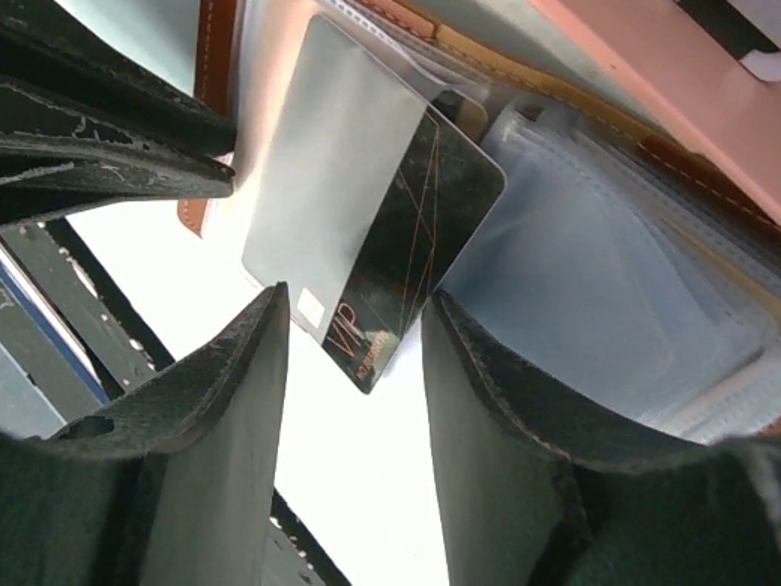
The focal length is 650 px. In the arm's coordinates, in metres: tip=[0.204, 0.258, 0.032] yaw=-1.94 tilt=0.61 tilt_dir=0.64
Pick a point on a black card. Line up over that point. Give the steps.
Black card: pixel (424, 232)
Going straight down, the gripper lands at: (363, 289)
Gap right in the image ≈ 0.014 m
Gap up in the image ≈ 0.022 m
Image right, in the arm's axes = (cos(yaw), sin(yaw)) = (cos(-1.94), sin(-1.94)) = (-0.361, -0.933)
Image up, in the arm's axes = (-sin(yaw), cos(yaw)) = (0.933, -0.361)
Move = gap right · image right + gap up · image up = 0.014 · (-0.361, -0.933) + 0.022 · (0.933, -0.361) = (0.015, -0.021) m
New position = tip + move = (0.204, 0.258) + (0.015, -0.021) = (0.219, 0.237) m
Distance to move = √(0.015² + (-0.021)²) = 0.026 m
Already lined up (within 0.02 m)? 0.026 ≥ 0.02, so no
